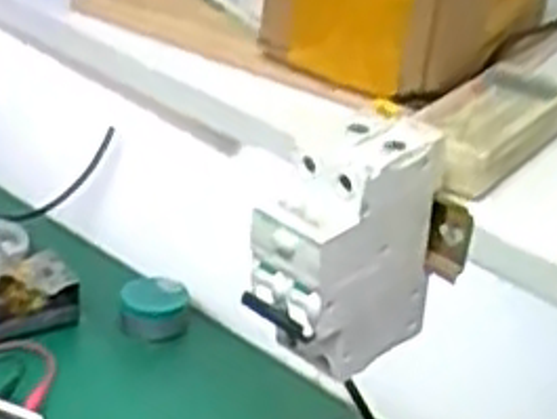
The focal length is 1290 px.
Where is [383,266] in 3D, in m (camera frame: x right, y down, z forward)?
(0.040, 0.021, 0.489)

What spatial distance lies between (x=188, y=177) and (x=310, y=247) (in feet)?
2.844

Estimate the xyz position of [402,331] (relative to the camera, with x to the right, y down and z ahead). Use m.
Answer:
(0.050, 0.049, 0.522)

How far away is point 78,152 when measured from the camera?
1.620 m

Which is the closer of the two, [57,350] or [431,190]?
[431,190]

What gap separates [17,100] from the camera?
4.885ft

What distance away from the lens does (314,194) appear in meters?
0.470

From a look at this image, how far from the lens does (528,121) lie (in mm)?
528

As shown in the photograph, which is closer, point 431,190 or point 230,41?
point 431,190

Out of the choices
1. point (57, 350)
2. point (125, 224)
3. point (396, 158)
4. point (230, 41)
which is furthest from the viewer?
point (125, 224)

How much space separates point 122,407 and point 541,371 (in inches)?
15.74

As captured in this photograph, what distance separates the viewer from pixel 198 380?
1.189 metres

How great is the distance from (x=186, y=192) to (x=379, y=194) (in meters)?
0.877

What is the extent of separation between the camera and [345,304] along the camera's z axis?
480 millimetres

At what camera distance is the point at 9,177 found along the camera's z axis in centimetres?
163.4

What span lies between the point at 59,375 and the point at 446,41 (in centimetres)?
71.7

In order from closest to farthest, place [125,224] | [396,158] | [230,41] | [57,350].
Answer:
1. [396,158]
2. [230,41]
3. [57,350]
4. [125,224]

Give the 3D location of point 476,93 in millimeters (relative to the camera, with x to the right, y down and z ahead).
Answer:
(82, -48, 539)

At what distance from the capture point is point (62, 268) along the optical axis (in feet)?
4.005

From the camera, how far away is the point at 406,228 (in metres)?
0.489

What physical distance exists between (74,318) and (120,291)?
51 mm

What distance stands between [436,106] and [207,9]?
0.149 m
